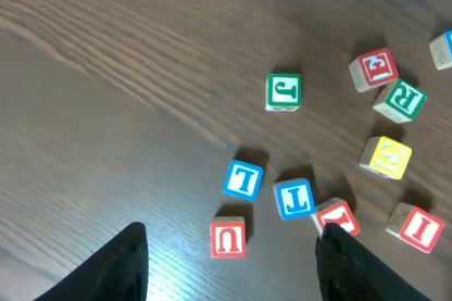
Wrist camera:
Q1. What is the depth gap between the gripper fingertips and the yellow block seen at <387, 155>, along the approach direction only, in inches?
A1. 7.7 in

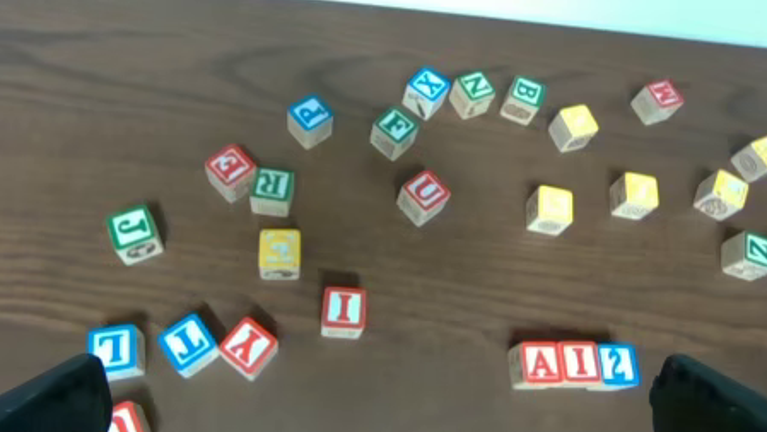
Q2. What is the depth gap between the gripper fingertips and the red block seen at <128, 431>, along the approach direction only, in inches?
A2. 7.0 in

